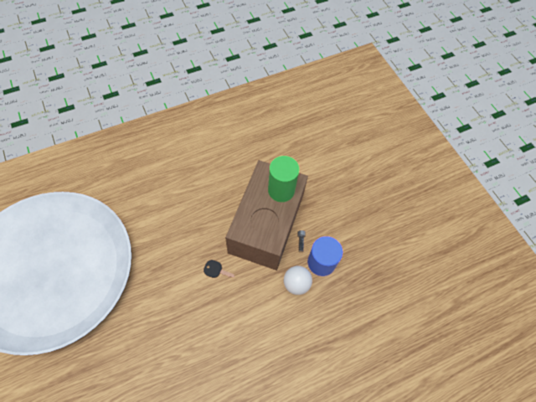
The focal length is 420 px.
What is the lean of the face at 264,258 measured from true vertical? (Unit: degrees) 0 degrees
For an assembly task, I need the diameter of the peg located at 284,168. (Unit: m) 0.039 m
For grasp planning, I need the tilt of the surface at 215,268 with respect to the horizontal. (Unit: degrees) 0 degrees
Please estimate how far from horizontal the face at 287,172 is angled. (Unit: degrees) 0 degrees
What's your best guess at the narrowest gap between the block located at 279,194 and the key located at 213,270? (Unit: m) 0.018 m
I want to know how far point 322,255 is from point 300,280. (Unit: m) 0.046 m
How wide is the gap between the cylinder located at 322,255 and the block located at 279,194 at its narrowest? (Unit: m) 0.037 m
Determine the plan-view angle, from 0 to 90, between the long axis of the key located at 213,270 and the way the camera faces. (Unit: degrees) 74 degrees
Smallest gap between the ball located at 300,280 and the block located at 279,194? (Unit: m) 0.014 m
